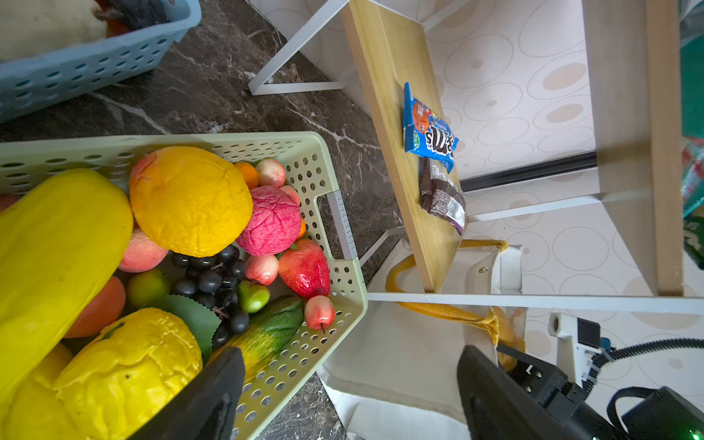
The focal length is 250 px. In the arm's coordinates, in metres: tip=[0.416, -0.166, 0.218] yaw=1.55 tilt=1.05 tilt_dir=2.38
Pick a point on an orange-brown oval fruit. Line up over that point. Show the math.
Orange-brown oval fruit: at (189, 191)
Where the gripper would land: (189, 322)
Offset right in the picture ≈ -0.031 m
Offset up in the picture ≈ 0.079 m
Picture right, in the arm's axes = (cos(yaw), sin(yaw)) = (cos(1.55), sin(1.55)) = (0.021, 1.000)
Picture up, in the arm's axes = (-sin(yaw), cos(yaw)) = (-1.000, 0.021)
Move = offset right × picture right + offset up × picture up = -0.031 × (0.021, 1.000) + 0.079 × (-1.000, 0.021) = (-0.080, -0.029) m
Goal = tip + move = (0.416, -0.166) + (-0.080, -0.029) = (0.336, -0.195) m
Distance to move = √((-0.080)² + (-0.029)²) = 0.085 m
Lined up to begin with (within 0.02 m)? 0.085 ≥ 0.02, so no
